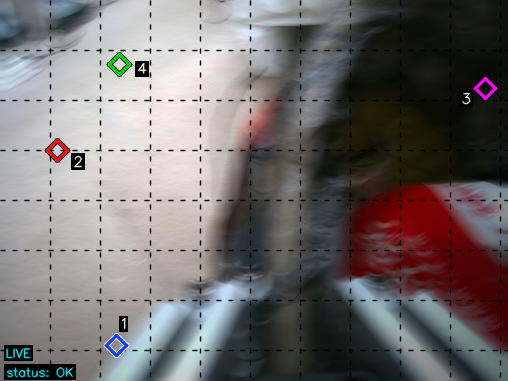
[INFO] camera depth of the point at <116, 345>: 15.7 in
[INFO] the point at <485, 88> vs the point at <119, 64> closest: the point at <485, 88>
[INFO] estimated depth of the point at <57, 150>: 27.4 in
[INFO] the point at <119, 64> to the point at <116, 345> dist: 33.4 in
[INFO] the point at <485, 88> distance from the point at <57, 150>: 34.0 in
